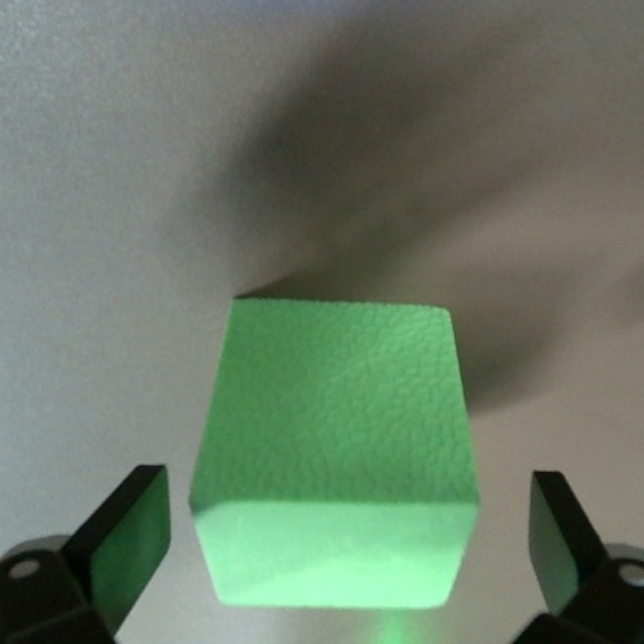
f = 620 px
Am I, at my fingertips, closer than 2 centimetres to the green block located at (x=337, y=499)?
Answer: no
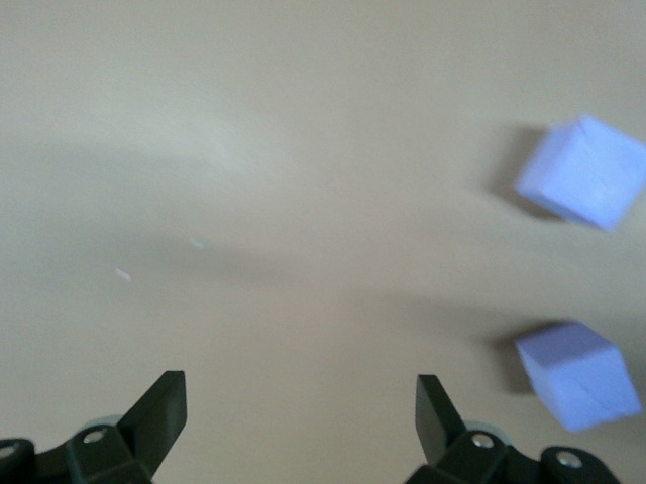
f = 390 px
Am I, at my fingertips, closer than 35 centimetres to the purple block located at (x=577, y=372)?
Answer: yes
